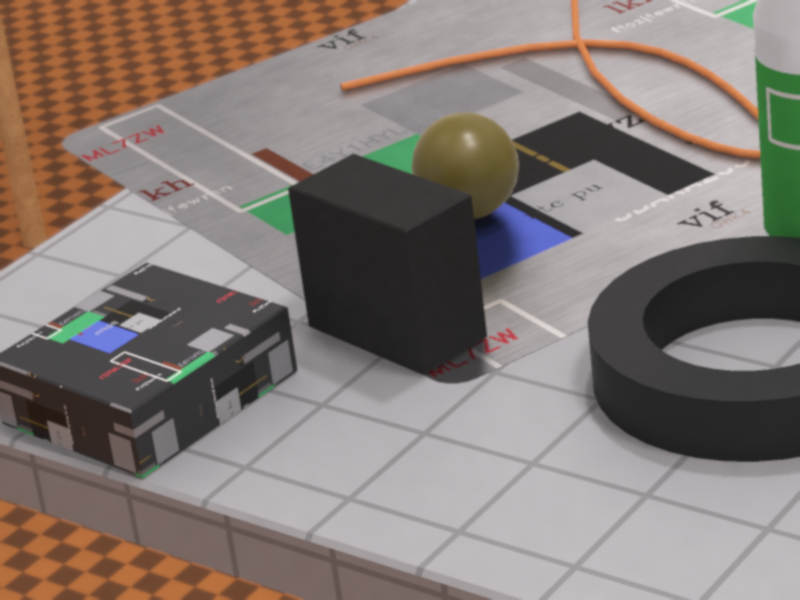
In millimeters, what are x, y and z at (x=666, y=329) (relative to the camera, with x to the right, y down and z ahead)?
(96, 11, 936)

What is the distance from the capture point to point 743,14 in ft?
3.901

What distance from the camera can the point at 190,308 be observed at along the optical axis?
94.6 centimetres

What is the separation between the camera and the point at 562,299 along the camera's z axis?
0.977 m

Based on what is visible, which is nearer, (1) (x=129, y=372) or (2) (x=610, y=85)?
(1) (x=129, y=372)

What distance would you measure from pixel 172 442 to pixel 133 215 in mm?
196

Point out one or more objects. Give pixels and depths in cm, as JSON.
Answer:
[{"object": "box", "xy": [145, 368], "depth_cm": 91.1}]

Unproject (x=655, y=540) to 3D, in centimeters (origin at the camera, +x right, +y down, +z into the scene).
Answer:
(8.2, 7.7, 83.4)

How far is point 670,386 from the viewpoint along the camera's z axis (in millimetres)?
869

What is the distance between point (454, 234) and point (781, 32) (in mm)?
137

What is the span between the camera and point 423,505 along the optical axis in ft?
2.844

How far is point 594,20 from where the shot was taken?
1.203 metres

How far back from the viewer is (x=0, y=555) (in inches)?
96.02

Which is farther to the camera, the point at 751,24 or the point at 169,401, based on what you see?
the point at 751,24

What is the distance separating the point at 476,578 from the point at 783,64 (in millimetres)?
229

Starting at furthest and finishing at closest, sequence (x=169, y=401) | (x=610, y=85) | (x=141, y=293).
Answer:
(x=610, y=85) > (x=141, y=293) > (x=169, y=401)

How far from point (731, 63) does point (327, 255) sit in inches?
10.78

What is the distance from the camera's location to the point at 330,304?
963mm
